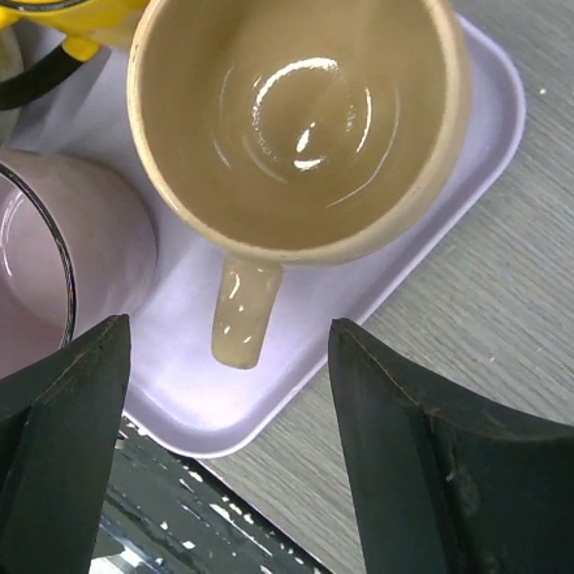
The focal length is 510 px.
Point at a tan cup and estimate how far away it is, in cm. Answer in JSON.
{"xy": [298, 85], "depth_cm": 18.4}
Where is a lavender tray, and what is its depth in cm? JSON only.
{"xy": [199, 408], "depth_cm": 24.4}
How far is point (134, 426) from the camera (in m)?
0.256
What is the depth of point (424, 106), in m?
0.136
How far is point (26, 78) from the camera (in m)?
0.193
